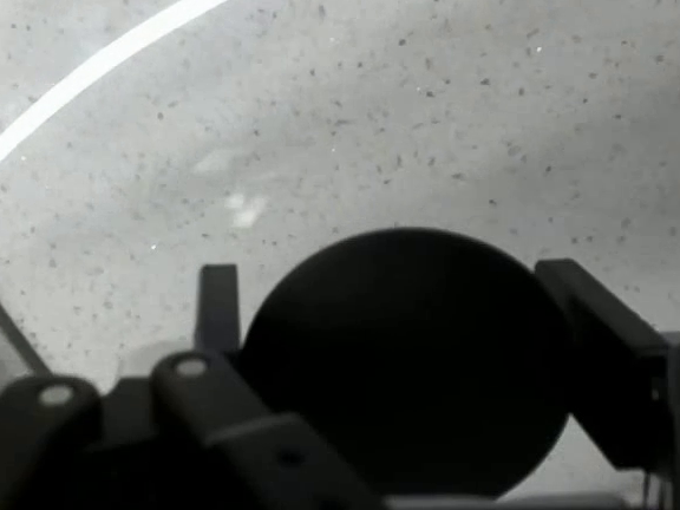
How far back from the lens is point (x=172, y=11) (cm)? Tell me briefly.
26.8 cm from the camera.
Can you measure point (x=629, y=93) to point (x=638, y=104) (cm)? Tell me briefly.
Best guess: 0.5 cm.
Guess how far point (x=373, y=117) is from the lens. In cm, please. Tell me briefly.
That's 28.5 cm.
